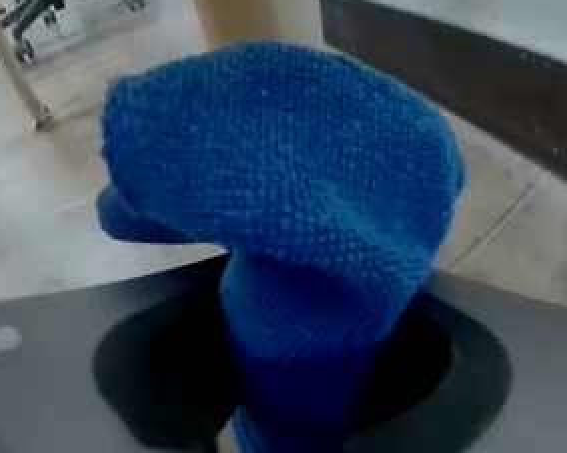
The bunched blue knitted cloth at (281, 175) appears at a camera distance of 0.058 metres.
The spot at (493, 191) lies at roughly 0.196 metres from the camera.
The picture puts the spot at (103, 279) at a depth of 0.211 metres.
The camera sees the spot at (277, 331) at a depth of 0.079 metres.
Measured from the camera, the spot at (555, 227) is 0.172 metres away.
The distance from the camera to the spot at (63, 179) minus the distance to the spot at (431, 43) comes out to 0.080 metres.
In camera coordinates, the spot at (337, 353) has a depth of 0.081 metres.
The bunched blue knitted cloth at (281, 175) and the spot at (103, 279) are 0.205 metres apart.
